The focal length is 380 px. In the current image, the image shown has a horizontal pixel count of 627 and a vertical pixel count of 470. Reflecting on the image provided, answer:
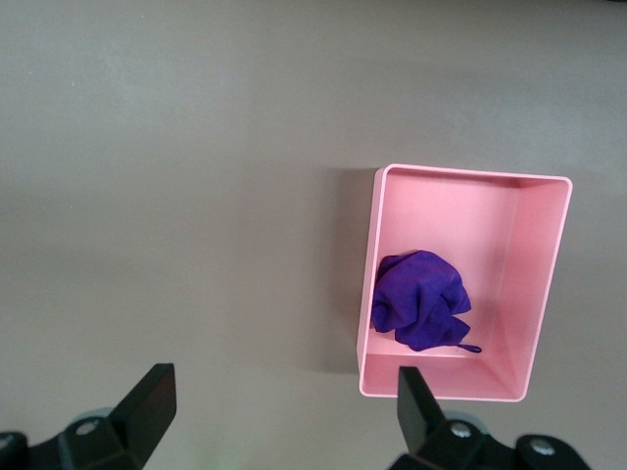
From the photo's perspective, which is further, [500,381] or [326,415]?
[326,415]

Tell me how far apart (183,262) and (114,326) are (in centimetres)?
15.8

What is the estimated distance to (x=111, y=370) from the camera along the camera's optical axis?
0.615 metres

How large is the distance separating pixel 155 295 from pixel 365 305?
32.5cm

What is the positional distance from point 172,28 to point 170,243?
0.979ft

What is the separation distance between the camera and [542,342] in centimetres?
62.8

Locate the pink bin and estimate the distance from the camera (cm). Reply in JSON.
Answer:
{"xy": [469, 172], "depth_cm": 48.0}

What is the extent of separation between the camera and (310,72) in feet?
1.720

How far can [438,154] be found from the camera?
21.83 inches

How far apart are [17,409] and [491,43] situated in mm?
933

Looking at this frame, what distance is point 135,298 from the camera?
58.8 centimetres

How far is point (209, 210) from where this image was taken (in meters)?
0.561

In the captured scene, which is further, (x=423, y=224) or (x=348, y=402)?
(x=348, y=402)

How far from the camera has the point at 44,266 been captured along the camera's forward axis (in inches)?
22.55

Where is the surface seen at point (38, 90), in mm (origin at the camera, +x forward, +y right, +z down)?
(518, -383, -202)

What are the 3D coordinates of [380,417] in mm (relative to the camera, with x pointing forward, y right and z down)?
(651, 112, 313)

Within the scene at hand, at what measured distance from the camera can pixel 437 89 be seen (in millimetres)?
535

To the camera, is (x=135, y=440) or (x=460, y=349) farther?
(x=460, y=349)
